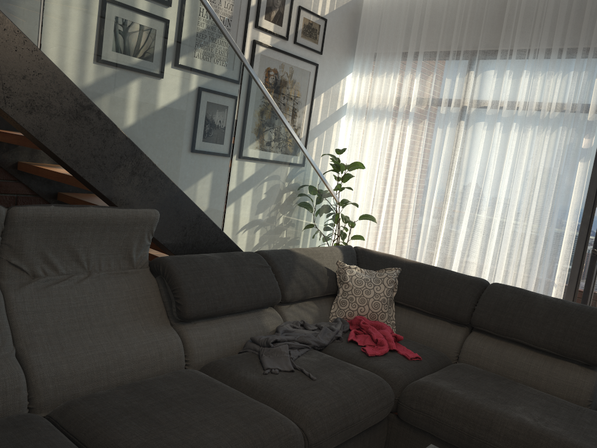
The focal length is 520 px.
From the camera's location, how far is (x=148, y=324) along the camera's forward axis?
217 centimetres

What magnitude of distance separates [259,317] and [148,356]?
680mm

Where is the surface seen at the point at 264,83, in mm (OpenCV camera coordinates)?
(-290, -1213, 4474)

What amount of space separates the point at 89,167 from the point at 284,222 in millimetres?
1361

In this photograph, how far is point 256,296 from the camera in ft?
8.42

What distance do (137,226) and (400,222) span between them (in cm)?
321

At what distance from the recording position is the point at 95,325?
202cm

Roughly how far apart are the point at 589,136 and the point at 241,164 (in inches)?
108

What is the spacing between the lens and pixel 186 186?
8.63 ft

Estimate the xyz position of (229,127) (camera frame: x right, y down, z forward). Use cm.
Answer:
(-37, -52, 278)

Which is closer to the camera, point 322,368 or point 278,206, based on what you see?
point 322,368

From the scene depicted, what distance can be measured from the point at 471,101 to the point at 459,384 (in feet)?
9.62

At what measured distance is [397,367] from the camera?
7.89 ft

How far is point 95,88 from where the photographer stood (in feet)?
7.14

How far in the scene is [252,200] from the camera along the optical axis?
9.88ft

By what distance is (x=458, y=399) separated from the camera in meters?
2.15

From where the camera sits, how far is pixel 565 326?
2.56m

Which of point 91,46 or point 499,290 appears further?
point 499,290

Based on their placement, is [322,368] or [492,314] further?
[492,314]

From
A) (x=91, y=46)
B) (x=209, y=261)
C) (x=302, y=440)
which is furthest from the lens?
(x=209, y=261)

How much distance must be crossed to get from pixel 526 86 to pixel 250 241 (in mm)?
2724

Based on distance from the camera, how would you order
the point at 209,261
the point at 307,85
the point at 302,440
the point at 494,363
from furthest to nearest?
the point at 307,85 > the point at 494,363 > the point at 209,261 > the point at 302,440

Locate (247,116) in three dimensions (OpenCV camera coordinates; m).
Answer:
(-0.28, -0.59, 2.86)
